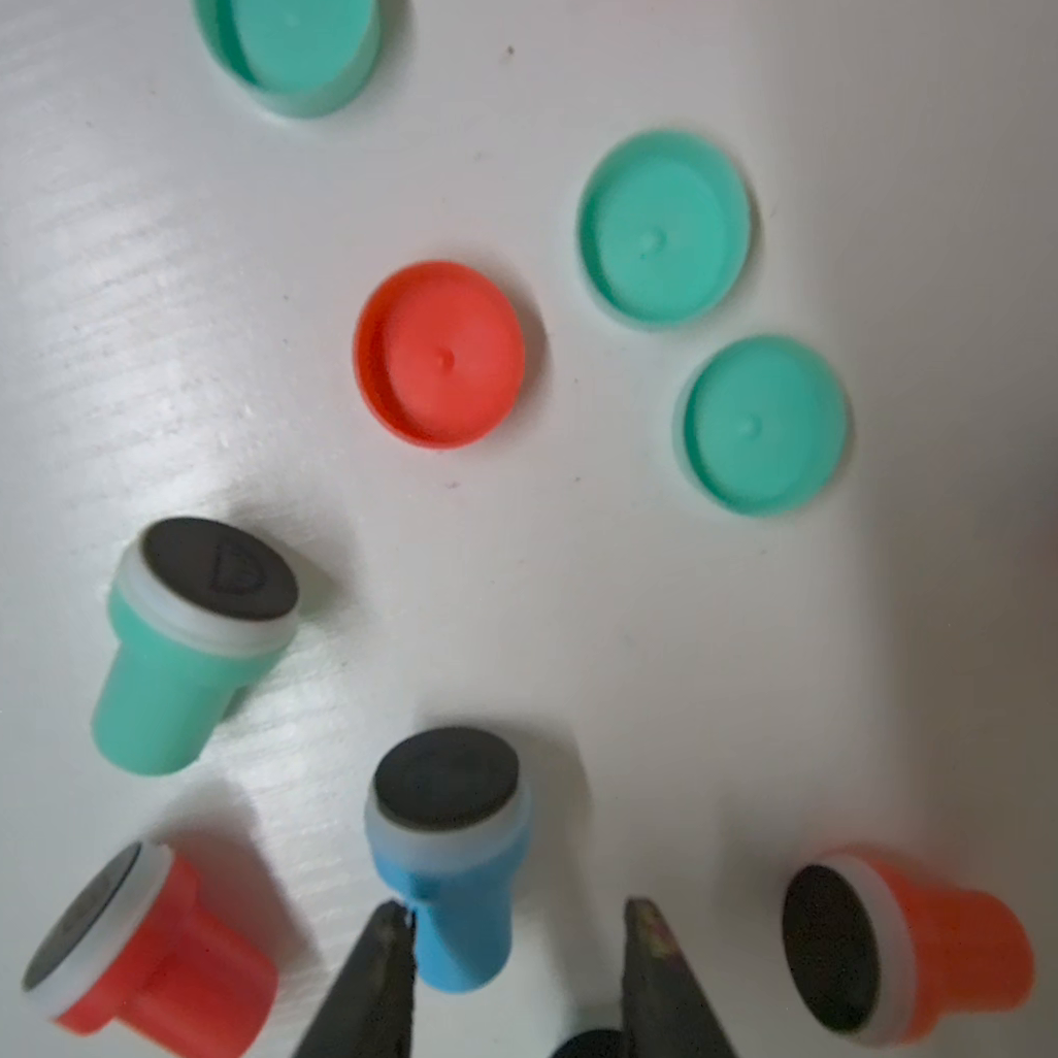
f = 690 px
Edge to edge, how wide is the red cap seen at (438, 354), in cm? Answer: 2.7 centimetres
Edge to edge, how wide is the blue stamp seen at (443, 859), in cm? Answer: 2.3 centimetres
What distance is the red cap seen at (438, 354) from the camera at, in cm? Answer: 11.2 centimetres
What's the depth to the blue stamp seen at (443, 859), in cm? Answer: 10.3 centimetres
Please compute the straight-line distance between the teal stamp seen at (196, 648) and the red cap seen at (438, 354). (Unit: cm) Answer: 5.5 centimetres
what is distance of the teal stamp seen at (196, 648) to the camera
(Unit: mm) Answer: 96 millimetres
